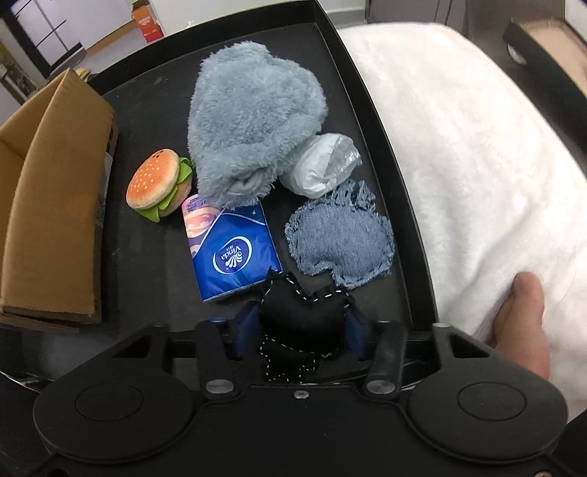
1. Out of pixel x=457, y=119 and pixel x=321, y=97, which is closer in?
Looks like pixel x=321, y=97.
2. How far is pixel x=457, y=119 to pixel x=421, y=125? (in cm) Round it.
Roughly 4 cm.
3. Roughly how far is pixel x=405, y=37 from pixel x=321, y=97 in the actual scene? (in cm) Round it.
Approximately 18 cm.
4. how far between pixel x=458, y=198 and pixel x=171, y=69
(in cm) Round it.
It comes to 30 cm.
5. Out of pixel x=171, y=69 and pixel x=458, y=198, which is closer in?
Pixel x=458, y=198 is nearer.
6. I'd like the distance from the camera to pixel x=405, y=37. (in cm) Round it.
22 cm.
